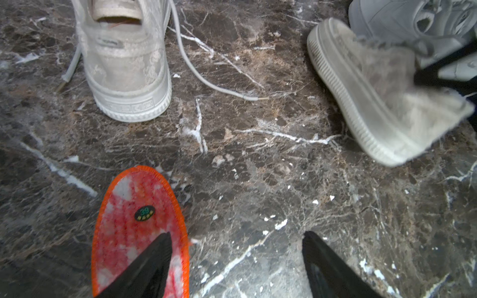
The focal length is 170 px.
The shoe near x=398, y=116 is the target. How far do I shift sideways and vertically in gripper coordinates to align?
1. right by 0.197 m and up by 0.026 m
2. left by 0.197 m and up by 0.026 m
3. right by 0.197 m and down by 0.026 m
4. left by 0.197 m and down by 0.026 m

1. right by 0.197 m and up by 0.026 m

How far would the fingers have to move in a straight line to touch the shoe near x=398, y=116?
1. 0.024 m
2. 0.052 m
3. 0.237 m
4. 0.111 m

3. 0.237 m

